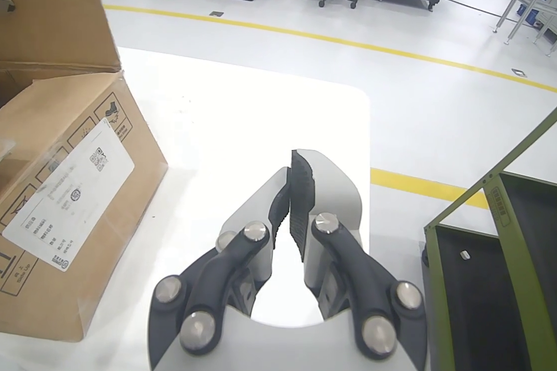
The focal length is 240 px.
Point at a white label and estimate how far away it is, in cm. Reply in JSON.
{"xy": [52, 226], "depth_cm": 20.1}
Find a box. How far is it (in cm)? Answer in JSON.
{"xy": [74, 165], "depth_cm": 21.8}
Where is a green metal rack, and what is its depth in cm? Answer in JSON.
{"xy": [526, 325], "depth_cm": 44.9}
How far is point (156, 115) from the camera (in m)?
0.44
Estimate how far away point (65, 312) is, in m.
0.21
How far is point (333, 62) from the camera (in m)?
1.88
